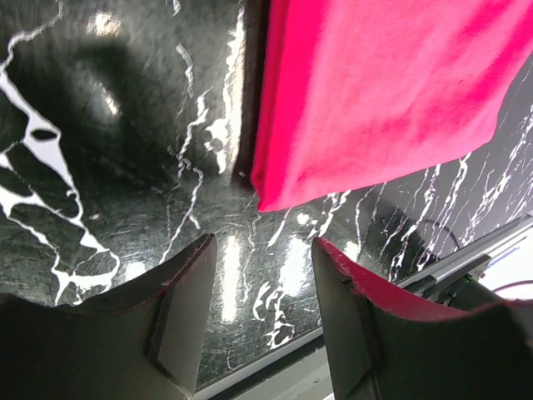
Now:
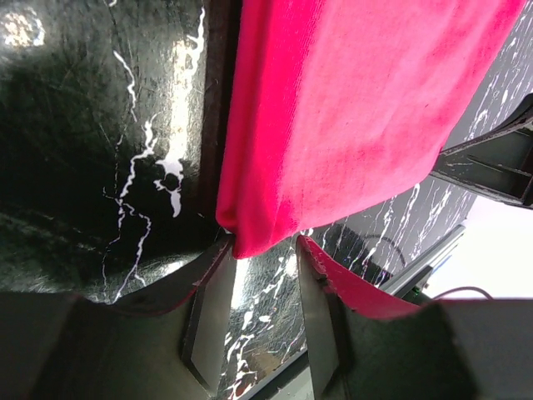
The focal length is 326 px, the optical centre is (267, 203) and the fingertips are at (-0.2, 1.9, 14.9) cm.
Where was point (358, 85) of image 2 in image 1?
[380, 64]
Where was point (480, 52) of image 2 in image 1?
[526, 24]
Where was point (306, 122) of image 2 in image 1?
[329, 98]
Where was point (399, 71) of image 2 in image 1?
[424, 49]
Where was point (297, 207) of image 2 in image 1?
[322, 171]
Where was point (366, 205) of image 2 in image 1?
[393, 175]
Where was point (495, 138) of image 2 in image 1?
out of view
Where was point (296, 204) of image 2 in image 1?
[321, 169]
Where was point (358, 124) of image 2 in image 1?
[382, 100]
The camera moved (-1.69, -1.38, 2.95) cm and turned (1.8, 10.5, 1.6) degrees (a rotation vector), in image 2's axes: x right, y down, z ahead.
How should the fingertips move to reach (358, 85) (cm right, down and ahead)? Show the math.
In image 1: (380, 64)
Lens distortion: small
Without the rotation = (380, 64) rotated by (-1.8, -10.5, -1.6) degrees = (312, 80)
Disparity in x = 312 - 358 = -46 px
Pixels from centre = 312 - 267 = 45 px
Depth = (focal length × move right - pixels from centre × move ahead) / disparity = (326 × (-1.69) - 45 × 2.95) / (-46) = (-550.94 - 132.75) / (-46) = -683.69 / (-46) = 14.9 cm
Right of the camera = (x - centre x) × depth / focal length = (358 - 267) × 14.9 / 326 = 4.2 cm
Down from the camera = (y - centre y) × depth / focal length = (85 - 203) × 14.9 / 326 = -5.4 cm
Offset = (right, down, depth) - fingertips = (4.2, -5.4, 14.9) - (-0.2, 1.9, 14.9) = (4.4, -7.3, 0.0) cm
Between the fingers? no
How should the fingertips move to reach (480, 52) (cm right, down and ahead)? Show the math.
In image 1: (526, 24)
Lens distortion: small
Without the rotation = (526, 24) rotated by (-1.8, -10.5, -1.6) degrees = (433, 51)
Disparity in x = 433 - 480 = -47 px
Pixels from centre = 433 - 267 = 166 px
Depth = (focal length × move right - pixels from centre × move ahead) / disparity = (326 × (-1.69) - 166 × 2.95) / (-47) = (-550.94 - 489.7) / (-47) = -1040.64 / (-47) = 22.1 cm
Right of the camera ≈ 14.7 cm
Down from the camera ≈ -10.4 cm
Offset = (right, down, depth) - fingertips = (14.7, -10.4, 22.1) - (-0.2, 1.9, 14.9) = (14.9, -12.3, 7.2) cm
Between the fingers? no
